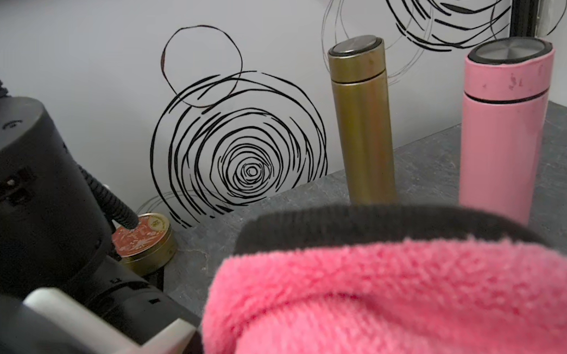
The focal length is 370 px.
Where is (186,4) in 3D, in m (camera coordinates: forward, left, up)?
(0.536, 0.139, 0.228)

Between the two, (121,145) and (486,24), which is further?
(486,24)

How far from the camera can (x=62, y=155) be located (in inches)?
5.57

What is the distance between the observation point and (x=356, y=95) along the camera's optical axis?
0.414 m

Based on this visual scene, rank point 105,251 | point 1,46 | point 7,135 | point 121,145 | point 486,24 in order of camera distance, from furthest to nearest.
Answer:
1. point 486,24
2. point 121,145
3. point 1,46
4. point 105,251
5. point 7,135

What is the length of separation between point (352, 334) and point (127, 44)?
1.874 ft

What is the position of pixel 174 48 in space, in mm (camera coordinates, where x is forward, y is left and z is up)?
(555, 162, 177)

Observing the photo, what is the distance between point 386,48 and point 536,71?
0.389 m

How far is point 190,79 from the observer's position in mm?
580

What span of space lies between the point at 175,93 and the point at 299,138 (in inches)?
8.79

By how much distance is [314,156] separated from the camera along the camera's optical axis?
0.689 meters

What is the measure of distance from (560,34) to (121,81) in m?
0.737

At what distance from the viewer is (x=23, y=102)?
14.8 centimetres

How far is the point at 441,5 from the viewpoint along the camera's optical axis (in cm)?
63.6

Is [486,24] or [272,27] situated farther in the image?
[486,24]

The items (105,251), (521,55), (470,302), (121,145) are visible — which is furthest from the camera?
(121,145)

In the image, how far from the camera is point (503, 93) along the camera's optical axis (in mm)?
290

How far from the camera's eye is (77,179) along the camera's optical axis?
14.8 centimetres

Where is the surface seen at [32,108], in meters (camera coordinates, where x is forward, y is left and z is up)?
(0.141, 0.096, 0.024)

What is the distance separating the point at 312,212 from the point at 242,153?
0.591 meters

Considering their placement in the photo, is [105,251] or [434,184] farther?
[434,184]

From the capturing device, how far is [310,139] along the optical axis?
67.2 centimetres

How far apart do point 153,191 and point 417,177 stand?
440 millimetres
